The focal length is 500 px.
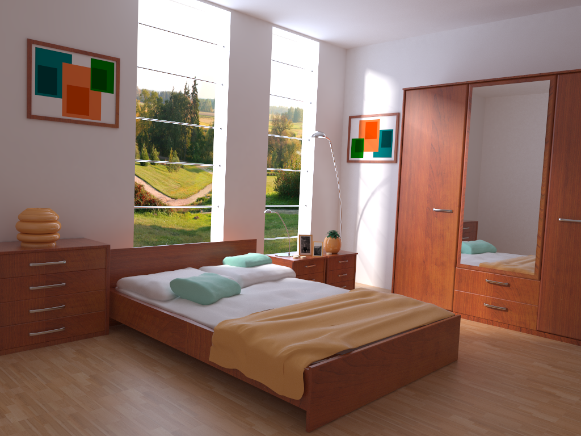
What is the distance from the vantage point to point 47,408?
92.2 inches

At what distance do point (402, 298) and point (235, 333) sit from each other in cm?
133

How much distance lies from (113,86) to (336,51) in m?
2.68

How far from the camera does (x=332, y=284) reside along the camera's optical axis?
15.4 ft

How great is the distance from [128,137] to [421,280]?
9.13 ft

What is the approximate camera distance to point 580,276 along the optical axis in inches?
143

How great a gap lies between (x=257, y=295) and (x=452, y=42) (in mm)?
3119

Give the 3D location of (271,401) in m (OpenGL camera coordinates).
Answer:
(-0.10, -0.92, -2.52)

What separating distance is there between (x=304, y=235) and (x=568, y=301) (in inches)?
85.2

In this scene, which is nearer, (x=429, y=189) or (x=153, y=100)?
(x=429, y=189)

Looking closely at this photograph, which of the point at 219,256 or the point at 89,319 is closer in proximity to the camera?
the point at 89,319

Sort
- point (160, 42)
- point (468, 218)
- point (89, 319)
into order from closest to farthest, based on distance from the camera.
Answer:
point (89, 319) < point (468, 218) < point (160, 42)

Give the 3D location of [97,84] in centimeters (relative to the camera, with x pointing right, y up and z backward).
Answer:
(-140, 97, -365)

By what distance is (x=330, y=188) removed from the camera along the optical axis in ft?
18.5

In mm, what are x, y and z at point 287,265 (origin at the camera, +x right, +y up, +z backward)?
(-22, -411, -4316)

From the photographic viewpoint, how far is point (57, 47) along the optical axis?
343cm

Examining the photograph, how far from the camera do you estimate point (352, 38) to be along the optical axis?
17.0 ft

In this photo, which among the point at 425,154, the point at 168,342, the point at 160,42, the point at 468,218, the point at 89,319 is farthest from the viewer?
the point at 160,42

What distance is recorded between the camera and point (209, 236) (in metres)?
6.86

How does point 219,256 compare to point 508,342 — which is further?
point 219,256

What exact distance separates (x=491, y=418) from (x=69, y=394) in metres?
2.08

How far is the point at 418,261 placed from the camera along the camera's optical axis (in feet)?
14.9

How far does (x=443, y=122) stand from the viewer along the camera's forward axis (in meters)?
4.35
